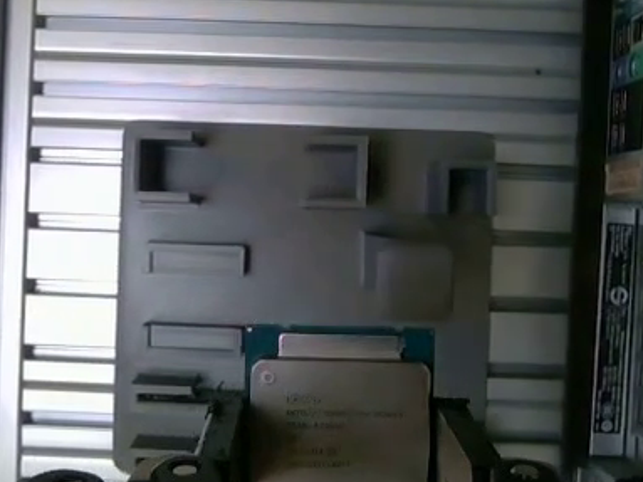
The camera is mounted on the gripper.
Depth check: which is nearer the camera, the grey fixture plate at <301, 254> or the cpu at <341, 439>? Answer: The cpu
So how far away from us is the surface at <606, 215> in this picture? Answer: 38.1 cm
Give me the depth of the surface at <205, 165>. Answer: 38.5 cm
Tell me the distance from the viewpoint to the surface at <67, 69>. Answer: 38.6 cm
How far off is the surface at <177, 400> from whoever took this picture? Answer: 36.9 cm
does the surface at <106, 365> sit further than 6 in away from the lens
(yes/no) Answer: Yes
